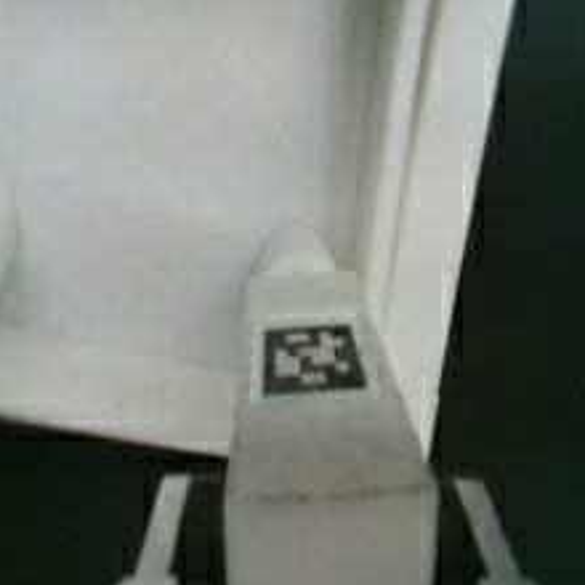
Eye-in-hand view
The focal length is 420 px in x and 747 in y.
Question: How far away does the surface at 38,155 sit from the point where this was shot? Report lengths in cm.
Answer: It's 14.5 centimetres away.

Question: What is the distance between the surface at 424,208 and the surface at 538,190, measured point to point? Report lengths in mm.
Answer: Around 62 millimetres, point to point.

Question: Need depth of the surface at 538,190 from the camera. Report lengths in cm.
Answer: Maybe 15.8 centimetres.

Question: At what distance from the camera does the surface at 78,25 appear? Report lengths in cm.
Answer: That's 14.0 centimetres.

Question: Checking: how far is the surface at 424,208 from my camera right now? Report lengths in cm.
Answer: The depth is 12.6 centimetres.

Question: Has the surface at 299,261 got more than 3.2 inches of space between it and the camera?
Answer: Yes

